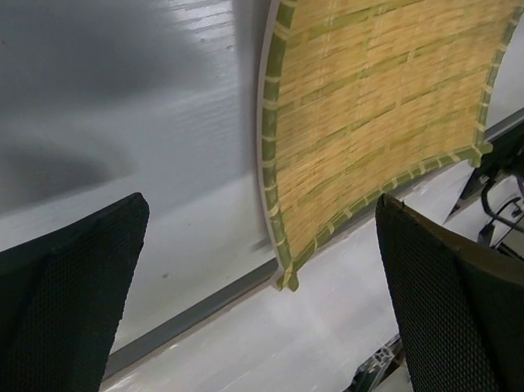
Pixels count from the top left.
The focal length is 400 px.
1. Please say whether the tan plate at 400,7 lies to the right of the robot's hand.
yes
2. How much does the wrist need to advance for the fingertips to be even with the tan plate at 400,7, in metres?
About 0.095 metres along the axis.
